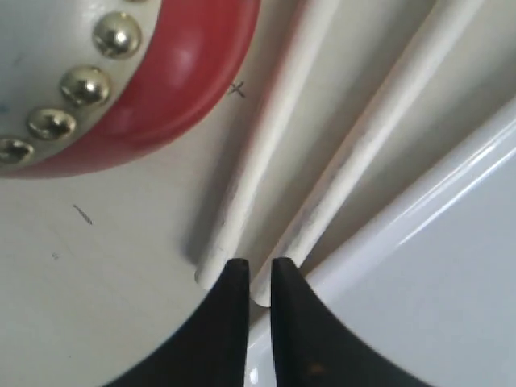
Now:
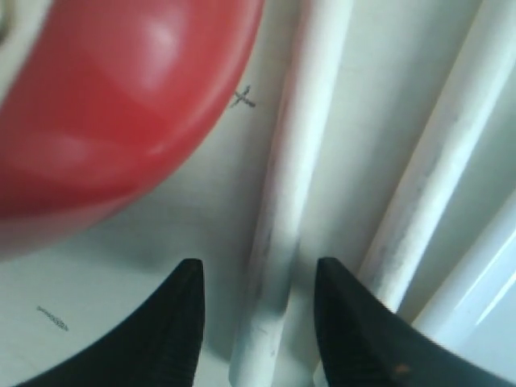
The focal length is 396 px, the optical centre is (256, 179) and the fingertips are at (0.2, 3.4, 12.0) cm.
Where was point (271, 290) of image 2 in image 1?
[232, 224]
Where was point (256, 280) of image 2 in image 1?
[223, 216]
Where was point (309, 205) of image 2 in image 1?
[267, 172]
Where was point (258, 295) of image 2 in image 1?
[223, 225]
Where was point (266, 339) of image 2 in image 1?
[222, 254]
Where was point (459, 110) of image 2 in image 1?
[367, 128]
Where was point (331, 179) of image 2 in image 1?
[285, 158]
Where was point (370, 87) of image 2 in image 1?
[323, 101]
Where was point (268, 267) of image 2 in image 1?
[232, 209]
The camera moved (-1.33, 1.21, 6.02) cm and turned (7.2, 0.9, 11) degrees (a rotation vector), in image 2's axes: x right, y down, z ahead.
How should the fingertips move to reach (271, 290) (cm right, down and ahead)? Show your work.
Match in image 1: (232, 224)
Lens distortion: small
Without the rotation = (232, 224) rotated by (-7.2, -0.9, -11) degrees = (239, 280)
Disparity in x = 239 - 271 = -32 px
Pixels from centre = 239 - 256 = -17 px
Depth = (focal length × move right - pixels from centre × move ahead) / disparity = (396 × (-1.33) - (-17) × 6.02) / (-32) = (-526.68 - (-102.34)) / (-32) = -424.34 / (-32) = 13.3 cm
Right of the camera = (x - centre x) × depth / focal length = (271 - 256) × 13.3 / 396 = 0.5 cm
Down from the camera = (y - centre y) × depth / focal length = (290 - 179) × 13.3 / 396 = 3.7 cm
Offset = (right, down, depth) - fingertips = (0.5, 3.7, 13.3) - (0.2, 3.4, 12.0) = (0.3, 0.3, 1.3) cm
If I closed now, would that point be between the fingertips? maybe
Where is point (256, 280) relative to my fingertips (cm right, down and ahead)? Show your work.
Match in image 1: (223, 216)
Lens distortion: small
Without the rotation = (223, 216) rotated by (-7.2, -0.9, -11) degrees = (229, 273)
Disparity in x = 229 - 256 = -27 px
Pixels from centre = 229 - 256 = -27 px
Depth = (focal length × move right - pixels from centre × move ahead) / disparity = (396 × (-1.33) - (-27) × 6.02) / (-27) = (-526.68 - (-162.54)) / (-27) = -364.14 / (-27) = 13.5 cm
Right of the camera = (x - centre x) × depth / focal length = (256 - 256) × 13.5 / 396 = 0.0 cm
Down from the camera = (y - centre y) × depth / focal length = (280 - 179) × 13.5 / 396 = 3.4 cm
Offset = (right, down, depth) - fingertips = (0.0, 3.4, 13.5) - (0.2, 3.4, 12.0) = (-0.2, 0.0, 1.5) cm
If I closed now, would that point be between the fingertips? maybe
